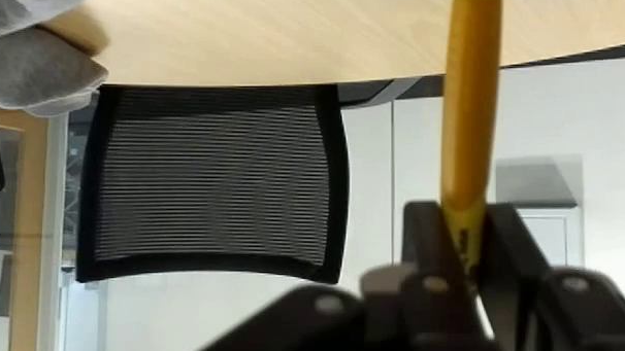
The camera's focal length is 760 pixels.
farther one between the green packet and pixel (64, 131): no green packet in view
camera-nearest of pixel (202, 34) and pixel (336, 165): pixel (202, 34)
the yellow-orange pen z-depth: 0.5 feet
